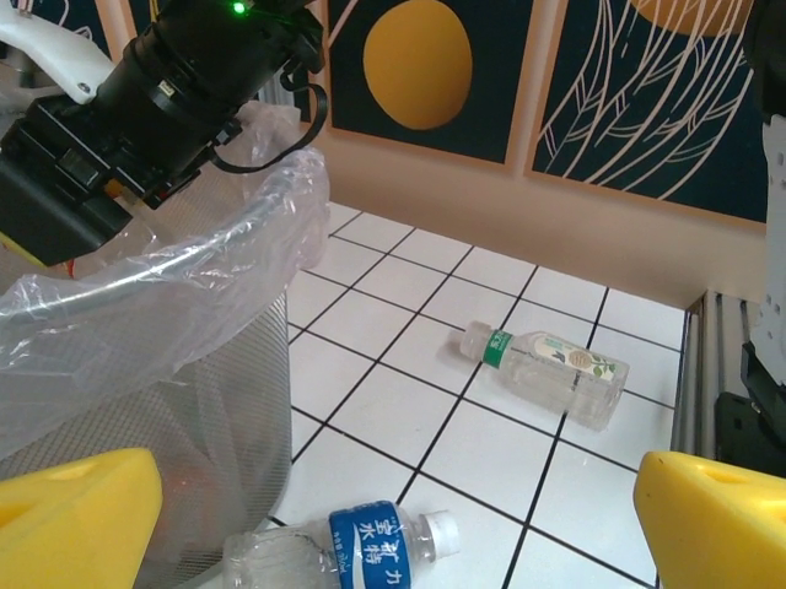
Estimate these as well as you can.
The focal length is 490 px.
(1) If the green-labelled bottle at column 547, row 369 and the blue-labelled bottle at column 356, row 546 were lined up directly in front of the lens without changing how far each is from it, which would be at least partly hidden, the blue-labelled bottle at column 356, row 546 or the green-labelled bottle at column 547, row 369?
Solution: The green-labelled bottle
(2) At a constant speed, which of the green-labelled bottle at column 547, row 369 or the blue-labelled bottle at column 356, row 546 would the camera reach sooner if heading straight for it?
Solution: The blue-labelled bottle
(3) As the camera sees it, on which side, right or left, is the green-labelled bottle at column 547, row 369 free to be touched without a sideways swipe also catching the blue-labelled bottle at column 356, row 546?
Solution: Right
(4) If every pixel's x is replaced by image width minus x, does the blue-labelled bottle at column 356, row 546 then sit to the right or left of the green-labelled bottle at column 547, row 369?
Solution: Right
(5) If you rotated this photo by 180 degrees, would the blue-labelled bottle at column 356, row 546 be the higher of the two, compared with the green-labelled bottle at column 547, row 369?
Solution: Yes
